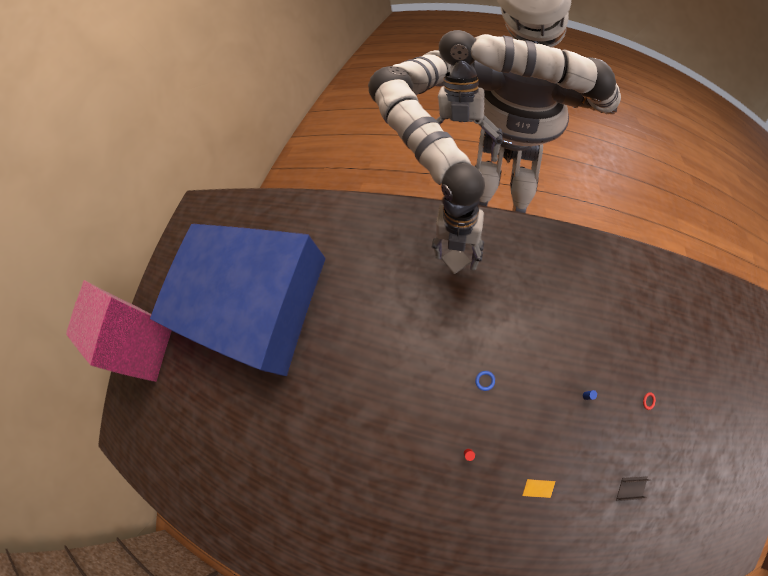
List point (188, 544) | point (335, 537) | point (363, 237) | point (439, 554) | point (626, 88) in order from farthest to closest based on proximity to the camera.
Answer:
point (626, 88)
point (188, 544)
point (363, 237)
point (335, 537)
point (439, 554)

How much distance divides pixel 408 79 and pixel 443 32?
393.1 cm

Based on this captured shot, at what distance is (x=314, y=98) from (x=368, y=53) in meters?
1.171

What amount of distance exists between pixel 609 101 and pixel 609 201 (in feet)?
5.091

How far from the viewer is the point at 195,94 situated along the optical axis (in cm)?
121.8

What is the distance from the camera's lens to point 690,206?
136.8cm

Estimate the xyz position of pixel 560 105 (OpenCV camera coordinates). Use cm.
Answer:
(50.4, -52.1, 61.5)

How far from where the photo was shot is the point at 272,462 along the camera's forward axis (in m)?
0.578

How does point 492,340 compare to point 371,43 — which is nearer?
point 492,340

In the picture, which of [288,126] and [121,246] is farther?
[288,126]

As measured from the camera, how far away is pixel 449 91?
1.399 ft

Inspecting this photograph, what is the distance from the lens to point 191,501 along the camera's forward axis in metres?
0.551

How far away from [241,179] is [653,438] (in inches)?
97.84

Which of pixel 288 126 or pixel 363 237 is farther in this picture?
pixel 288 126

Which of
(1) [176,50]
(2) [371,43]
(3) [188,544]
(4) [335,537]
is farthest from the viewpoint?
(2) [371,43]

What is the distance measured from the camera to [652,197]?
4.800ft

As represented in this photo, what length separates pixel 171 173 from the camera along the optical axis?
4.145 feet

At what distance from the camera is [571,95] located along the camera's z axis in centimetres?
52.4

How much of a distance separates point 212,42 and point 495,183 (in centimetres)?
188.8

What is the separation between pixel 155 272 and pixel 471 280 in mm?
1111

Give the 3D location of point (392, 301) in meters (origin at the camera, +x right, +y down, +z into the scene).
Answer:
(0.020, 0.032, 0.684)

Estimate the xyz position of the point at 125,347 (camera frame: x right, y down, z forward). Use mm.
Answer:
(-740, 170, 594)

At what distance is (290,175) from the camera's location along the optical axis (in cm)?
204.1
